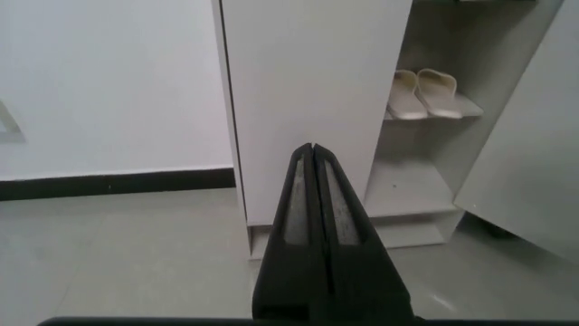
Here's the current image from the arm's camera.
<question>Based on this photo, what's the distance between pixel (47, 277) and pixel (210, 238)? In cm, please. Digits only.</question>
<answer>38.7</answer>
<question>Can you tell if pixel (95, 224) is more than 100cm away from the camera?</question>
<answer>No.</answer>
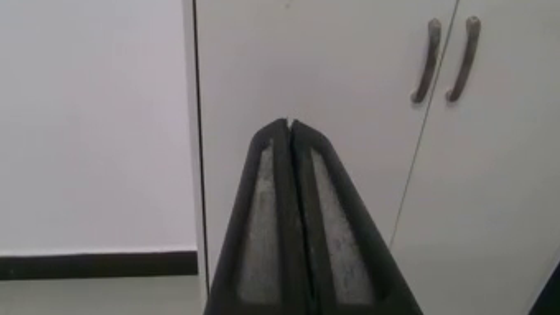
<question>Based on this photo, what's the distance between pixel (519, 243) and pixel (76, 23)? In cm, please. Digits only.</question>
<answer>70.6</answer>
<question>Can you tell if pixel (126, 76) is more than 140cm away from the camera?</question>
<answer>No.</answer>
